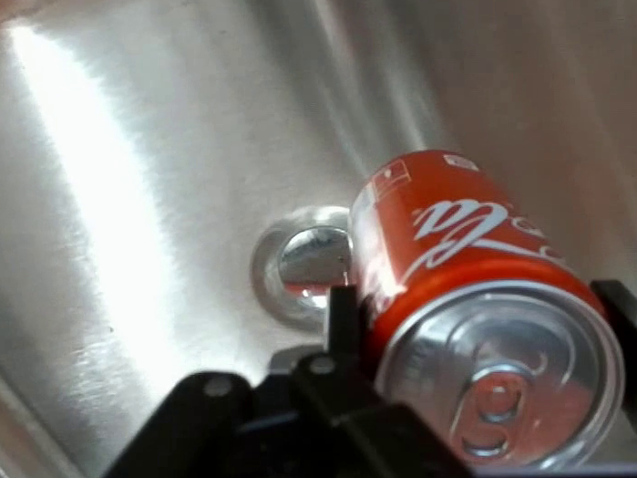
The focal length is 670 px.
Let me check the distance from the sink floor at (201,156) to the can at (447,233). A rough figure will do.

Straight-line distance, the sink floor at (201,156) to the can at (447,233): 6 inches.

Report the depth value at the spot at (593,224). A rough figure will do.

Seen from the camera, the spot at (593,224) lies at a depth of 11 inches.

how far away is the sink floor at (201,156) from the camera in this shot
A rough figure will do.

The z-distance from the camera to the sink floor at (201,156) is 11 inches.

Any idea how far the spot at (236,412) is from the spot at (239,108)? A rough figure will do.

Measured point to point, the spot at (236,412) and the spot at (239,108) are 7 inches apart.

